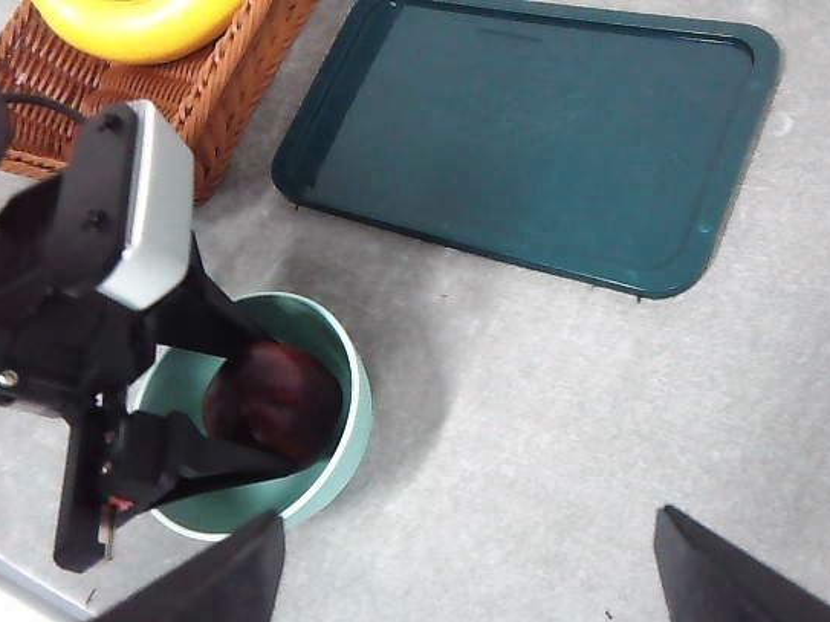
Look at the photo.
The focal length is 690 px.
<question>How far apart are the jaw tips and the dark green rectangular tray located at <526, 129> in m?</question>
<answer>0.318 meters</answer>
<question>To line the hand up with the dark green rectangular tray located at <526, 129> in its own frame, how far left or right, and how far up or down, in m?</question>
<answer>right: 0.033 meters / up: 0.055 meters</answer>
